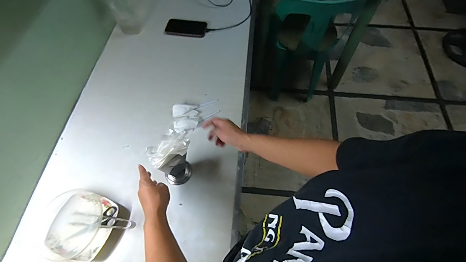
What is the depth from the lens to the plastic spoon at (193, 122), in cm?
75.2
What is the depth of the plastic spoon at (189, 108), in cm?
77.2
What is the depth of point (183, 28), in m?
0.955
